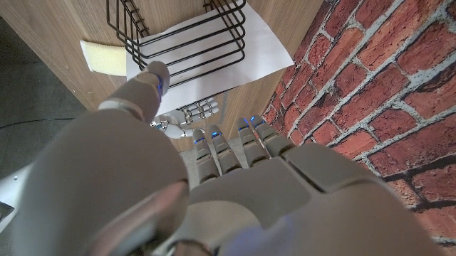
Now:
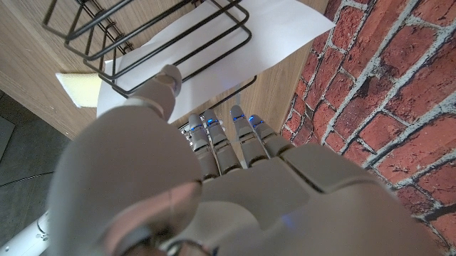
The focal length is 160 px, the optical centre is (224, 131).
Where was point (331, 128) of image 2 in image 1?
[296, 126]
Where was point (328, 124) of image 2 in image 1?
[294, 122]
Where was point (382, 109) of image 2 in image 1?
[330, 118]
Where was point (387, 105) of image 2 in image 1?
[332, 116]
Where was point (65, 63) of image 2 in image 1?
[88, 33]
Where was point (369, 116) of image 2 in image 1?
[321, 122]
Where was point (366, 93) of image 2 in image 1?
[322, 104]
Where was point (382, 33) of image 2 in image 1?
[339, 63]
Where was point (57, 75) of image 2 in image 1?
[81, 41]
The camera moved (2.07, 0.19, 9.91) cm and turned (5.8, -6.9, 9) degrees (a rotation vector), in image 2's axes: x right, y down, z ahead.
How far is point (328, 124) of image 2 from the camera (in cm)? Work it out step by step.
Match in image 1: (294, 122)
Lens distortion: small
Corrected for the turn = (294, 122) rotated by (-5.8, 6.9, -9) degrees = (317, 125)
Shift in x = 317 − 328 = -11 px
Pixels from centre = 317 − 224 = 93 px
Depth = (focal length × move right − pixels from centre × move ahead) ÷ shift = (160 × 2.07 − 93 × 9.91) ÷ (-11) = (331.2 − 921.63) ÷ (-11) = -590.43 ÷ (-11) = 53.7 cm
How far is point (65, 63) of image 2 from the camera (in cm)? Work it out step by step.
Match in image 1: (88, 33)
Lens distortion: small, but non-square pixels can throw off triangulation
Estimated depth ≈ 29.4 cm
